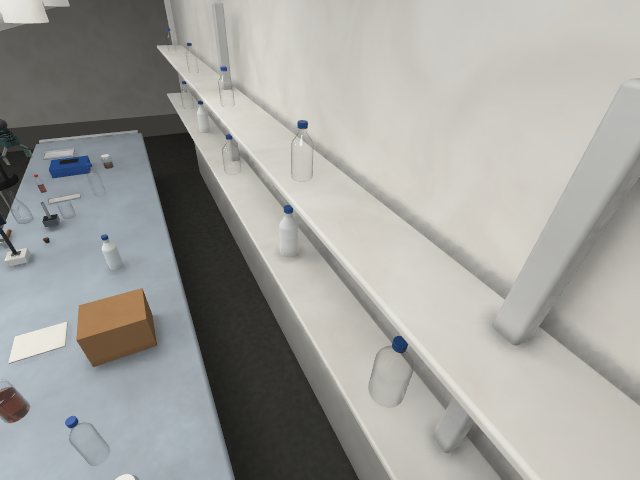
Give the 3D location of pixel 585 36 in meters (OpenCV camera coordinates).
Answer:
(0.429, -0.329, 0.537)

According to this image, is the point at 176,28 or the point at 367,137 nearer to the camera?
the point at 367,137

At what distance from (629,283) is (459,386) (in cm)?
33.7

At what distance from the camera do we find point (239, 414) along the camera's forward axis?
2.354 metres

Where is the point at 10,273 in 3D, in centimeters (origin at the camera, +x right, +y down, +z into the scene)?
(-203.5, 22.0, 218.6)

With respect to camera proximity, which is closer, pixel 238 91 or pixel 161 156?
pixel 238 91

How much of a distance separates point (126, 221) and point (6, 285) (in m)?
0.859

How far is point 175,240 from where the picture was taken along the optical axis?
393.2 centimetres

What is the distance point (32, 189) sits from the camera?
10.067ft

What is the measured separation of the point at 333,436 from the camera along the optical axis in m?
2.264

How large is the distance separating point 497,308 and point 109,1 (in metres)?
8.467

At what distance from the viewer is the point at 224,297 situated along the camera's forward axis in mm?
3240

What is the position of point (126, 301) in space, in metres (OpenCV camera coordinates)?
(-1.019, 0.324, 1.752)

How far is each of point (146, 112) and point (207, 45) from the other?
5.726 metres

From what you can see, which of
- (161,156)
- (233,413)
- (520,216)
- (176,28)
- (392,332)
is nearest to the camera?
(520,216)

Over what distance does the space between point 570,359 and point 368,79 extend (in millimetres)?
902

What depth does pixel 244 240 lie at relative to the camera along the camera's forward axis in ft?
11.403

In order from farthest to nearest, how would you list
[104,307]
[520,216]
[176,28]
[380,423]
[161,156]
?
[161,156], [176,28], [104,307], [380,423], [520,216]

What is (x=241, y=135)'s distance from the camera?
1.523 meters

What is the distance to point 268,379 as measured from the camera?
257.6 cm

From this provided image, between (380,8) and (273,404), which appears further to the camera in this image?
(273,404)

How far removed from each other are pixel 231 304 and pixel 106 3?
6760 millimetres

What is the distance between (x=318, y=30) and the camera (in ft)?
4.051
